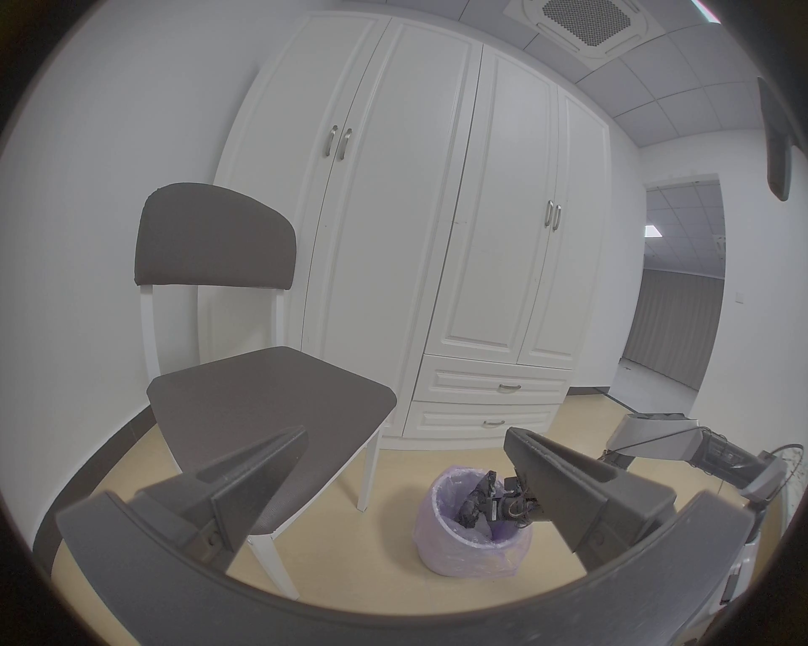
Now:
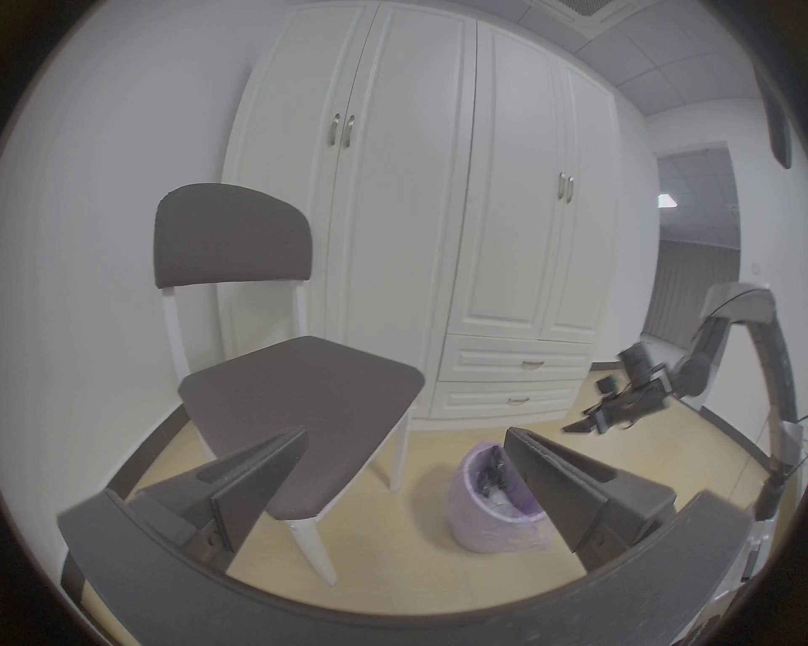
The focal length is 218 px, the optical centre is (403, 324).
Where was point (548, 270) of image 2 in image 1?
[529, 296]
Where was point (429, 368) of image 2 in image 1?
[405, 387]
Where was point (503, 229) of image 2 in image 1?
[488, 254]
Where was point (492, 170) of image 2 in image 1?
[481, 195]
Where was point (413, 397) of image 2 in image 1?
[386, 414]
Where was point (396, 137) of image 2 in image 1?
[389, 155]
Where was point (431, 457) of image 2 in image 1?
[402, 477]
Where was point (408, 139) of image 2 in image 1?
[402, 158]
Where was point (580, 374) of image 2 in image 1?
[557, 399]
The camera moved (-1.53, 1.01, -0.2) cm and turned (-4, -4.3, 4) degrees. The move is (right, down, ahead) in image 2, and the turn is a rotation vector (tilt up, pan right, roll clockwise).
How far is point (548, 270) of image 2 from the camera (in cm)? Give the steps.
Same point in image 1: (529, 296)
Lens distortion: too large to triangulate
Depth by eye ≈ 70.3 cm
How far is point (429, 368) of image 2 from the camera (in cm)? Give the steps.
Same point in image 1: (405, 387)
Lens distortion: small
Without the rotation = (405, 387) rotated by (4, 4.3, -4) degrees = (425, 370)
Shift in x = 425 − 429 = -4 px, too small to triangulate
Depth by eye ≈ 76.5 cm
